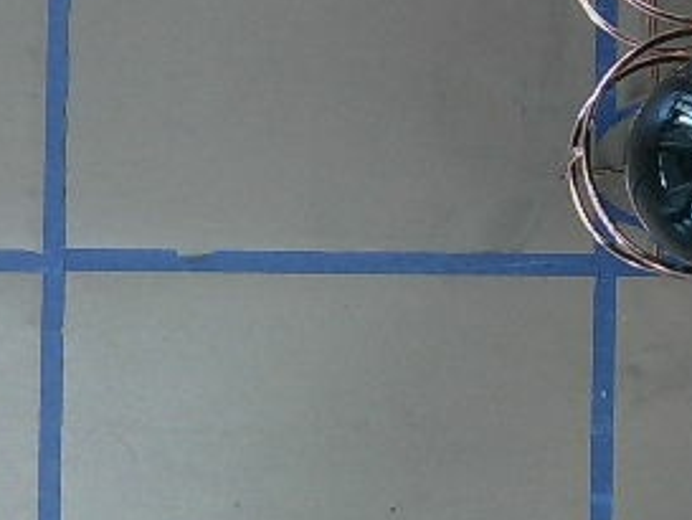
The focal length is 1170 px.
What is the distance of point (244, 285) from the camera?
53.2cm

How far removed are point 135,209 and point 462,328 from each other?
0.155m

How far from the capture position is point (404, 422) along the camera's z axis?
52.4cm

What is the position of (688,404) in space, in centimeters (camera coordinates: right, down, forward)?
(15.2, 6.5, 50.8)

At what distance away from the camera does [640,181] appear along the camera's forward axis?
35.5 centimetres

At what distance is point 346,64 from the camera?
1.722 ft

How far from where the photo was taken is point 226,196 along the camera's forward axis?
533mm

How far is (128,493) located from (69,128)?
16.4 cm

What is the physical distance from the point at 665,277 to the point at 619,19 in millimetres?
117

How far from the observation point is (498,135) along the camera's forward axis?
517 millimetres

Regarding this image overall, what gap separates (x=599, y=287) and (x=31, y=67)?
0.889 feet

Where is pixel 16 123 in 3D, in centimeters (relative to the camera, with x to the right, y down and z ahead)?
(-14.5, -6.1, 54.3)

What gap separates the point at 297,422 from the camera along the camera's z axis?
0.530 m

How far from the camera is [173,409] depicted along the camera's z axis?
21.15 inches

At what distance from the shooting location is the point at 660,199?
13.76 inches

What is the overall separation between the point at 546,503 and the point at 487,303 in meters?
0.093

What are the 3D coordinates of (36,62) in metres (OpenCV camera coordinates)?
(-0.136, -0.088, 0.542)

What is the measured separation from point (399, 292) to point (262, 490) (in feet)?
0.351
